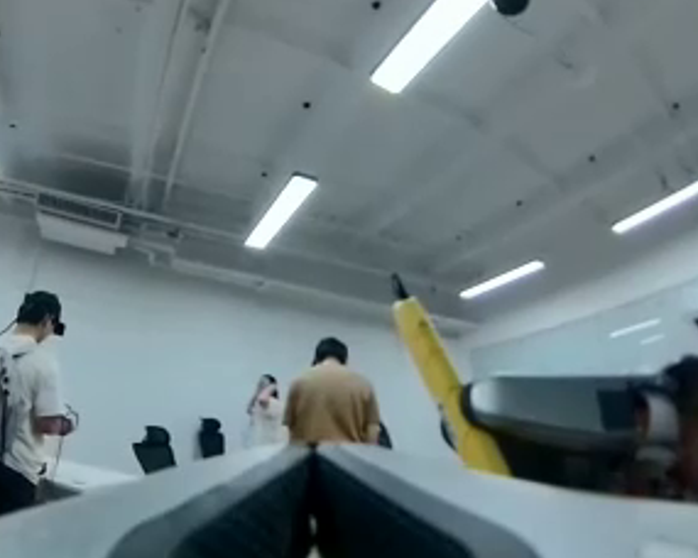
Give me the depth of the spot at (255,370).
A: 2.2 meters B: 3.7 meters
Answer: B
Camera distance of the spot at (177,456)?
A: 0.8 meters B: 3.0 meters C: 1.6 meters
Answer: B
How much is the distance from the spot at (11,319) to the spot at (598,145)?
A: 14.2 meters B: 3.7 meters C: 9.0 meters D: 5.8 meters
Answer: D
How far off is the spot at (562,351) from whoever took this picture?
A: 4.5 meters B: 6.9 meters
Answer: A
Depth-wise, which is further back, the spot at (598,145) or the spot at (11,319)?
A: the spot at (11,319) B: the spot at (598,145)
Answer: B
